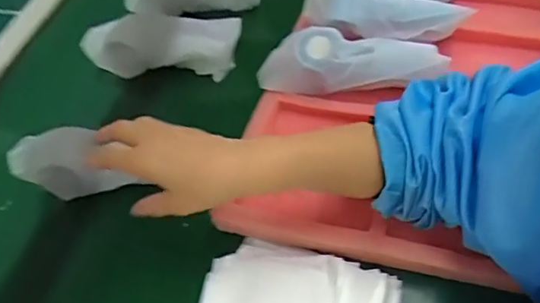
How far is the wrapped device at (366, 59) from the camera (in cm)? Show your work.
Edge pixels: (264, 60), (450, 60)
Actual size ≈ 21.4 cm
Size in pixels = 450 - 264 = 186 px
Focal length ≈ 510 px
Distance from the camera = focal length · actual size / size in pixels = 510 · 21.4 / 186 = 58.7 cm
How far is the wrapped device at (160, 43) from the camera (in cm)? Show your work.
Edge pixels: (80, 44), (235, 49)
Actual size ≈ 19.9 cm
Size in pixels = √((235 - 80)² + (49 - 44)²) = 155 px
Distance from the camera = focal length · actual size / size in pixels = 510 · 19.9 / 155 = 65.5 cm
